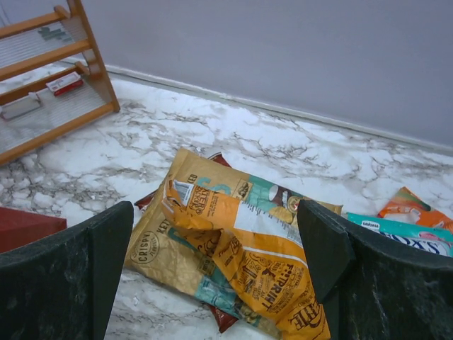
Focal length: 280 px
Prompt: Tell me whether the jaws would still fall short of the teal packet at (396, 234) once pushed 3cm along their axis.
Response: Yes

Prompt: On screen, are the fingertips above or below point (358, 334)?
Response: Above

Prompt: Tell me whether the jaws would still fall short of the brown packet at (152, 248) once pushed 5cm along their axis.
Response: Yes

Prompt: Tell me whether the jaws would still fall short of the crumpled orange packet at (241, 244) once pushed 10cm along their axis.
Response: No

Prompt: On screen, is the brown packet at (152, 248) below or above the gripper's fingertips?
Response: Below

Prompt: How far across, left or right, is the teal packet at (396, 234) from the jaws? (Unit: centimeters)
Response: right: 22.7

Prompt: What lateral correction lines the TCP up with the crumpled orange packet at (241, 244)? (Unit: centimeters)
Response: right: 2.4

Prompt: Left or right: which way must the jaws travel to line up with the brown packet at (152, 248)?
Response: left

